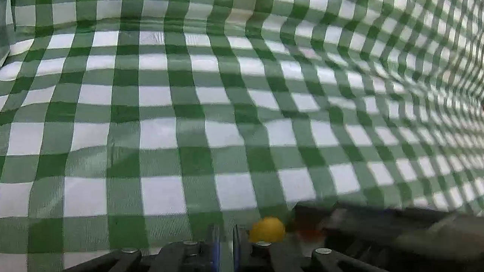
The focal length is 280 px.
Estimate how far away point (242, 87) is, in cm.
31.9
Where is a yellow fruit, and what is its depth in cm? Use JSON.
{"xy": [268, 229], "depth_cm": 21.2}
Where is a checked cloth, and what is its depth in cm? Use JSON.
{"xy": [177, 74], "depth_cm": 30.2}
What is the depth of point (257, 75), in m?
0.340
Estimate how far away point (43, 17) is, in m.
0.270
